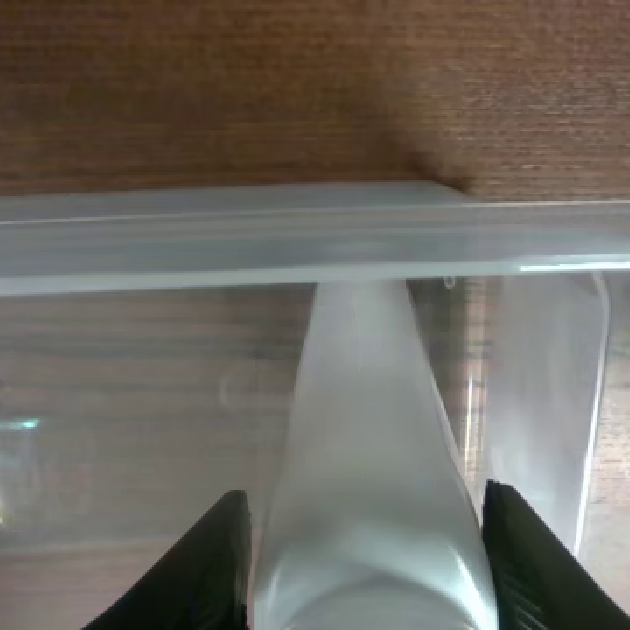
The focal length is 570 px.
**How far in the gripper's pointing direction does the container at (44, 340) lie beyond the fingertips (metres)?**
About 0.071 m.

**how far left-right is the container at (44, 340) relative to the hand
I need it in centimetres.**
8.6 cm left.

